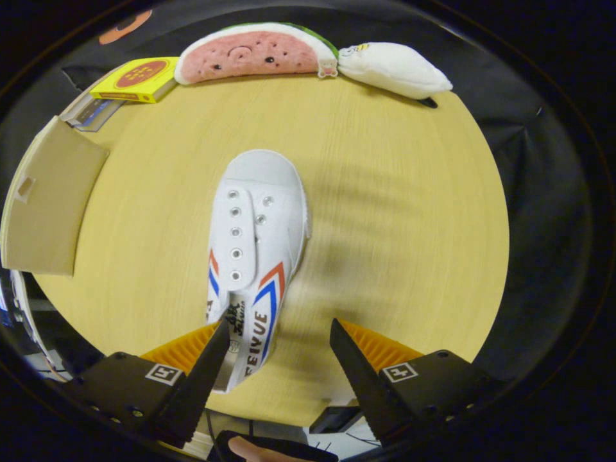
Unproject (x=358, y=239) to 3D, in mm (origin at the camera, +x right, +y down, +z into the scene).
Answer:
(49, 9, 195)

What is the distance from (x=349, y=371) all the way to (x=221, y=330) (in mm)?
87

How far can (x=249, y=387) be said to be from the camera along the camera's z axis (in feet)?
0.48

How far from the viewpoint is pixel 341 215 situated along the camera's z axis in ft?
0.66

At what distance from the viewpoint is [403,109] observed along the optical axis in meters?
0.26

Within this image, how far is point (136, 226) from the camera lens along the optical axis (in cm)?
19.0

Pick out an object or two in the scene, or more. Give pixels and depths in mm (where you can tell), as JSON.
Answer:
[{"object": "yellow box", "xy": [140, 78]}, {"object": "beige panel", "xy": [51, 205]}, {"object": "watermelon-slice plush", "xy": [253, 54]}, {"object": "white plush", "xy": [394, 69]}, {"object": "shoe", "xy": [253, 256], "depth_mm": 145}, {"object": "pale wood worktop", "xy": [381, 192], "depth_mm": 212}]

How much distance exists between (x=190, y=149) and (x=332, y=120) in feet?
0.64

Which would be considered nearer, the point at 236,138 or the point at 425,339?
the point at 425,339

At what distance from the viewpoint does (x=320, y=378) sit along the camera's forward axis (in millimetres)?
155

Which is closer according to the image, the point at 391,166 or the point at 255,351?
the point at 255,351

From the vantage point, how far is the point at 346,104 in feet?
0.83

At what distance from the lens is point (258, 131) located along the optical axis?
23.3 cm

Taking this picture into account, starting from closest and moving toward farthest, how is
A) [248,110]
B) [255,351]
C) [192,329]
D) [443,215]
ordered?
1. [255,351]
2. [192,329]
3. [443,215]
4. [248,110]

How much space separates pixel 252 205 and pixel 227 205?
2.0cm

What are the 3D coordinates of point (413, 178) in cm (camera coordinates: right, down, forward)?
(12.9, -7.3, 22.0)

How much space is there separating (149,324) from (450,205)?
39.3 centimetres

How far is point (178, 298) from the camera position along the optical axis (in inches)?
6.71
